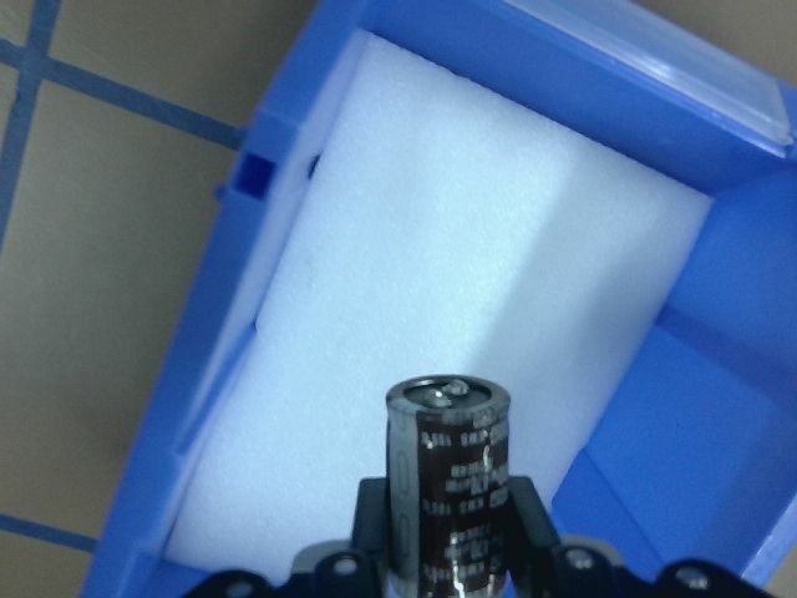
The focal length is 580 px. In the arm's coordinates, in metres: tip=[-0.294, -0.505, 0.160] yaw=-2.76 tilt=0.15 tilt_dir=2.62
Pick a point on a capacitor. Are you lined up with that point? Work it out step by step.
Capacitor: pixel (446, 420)
Where the gripper would land: (445, 511)
Offset right in the image ≈ -0.003 m
Offset up in the image ≈ 0.037 m
Image right, in the arm's axes = (cos(yaw), sin(yaw)) = (cos(-2.76), sin(-2.76)) = (-0.928, -0.372)
Image up, in the arm's axes = (-sin(yaw), cos(yaw)) = (0.372, -0.928)
Move = offset right * image right + offset up * image up = -0.003 * (-0.928, -0.372) + 0.037 * (0.372, -0.928) = (0.017, -0.033) m
New position = tip + move = (-0.294, -0.505) + (0.017, -0.033) = (-0.277, -0.538) m
Length of the move = sqrt(0.017^2 + (-0.033)^2) = 0.037 m
Lined up (within 0.02 m)? 0.037 >= 0.02, so no
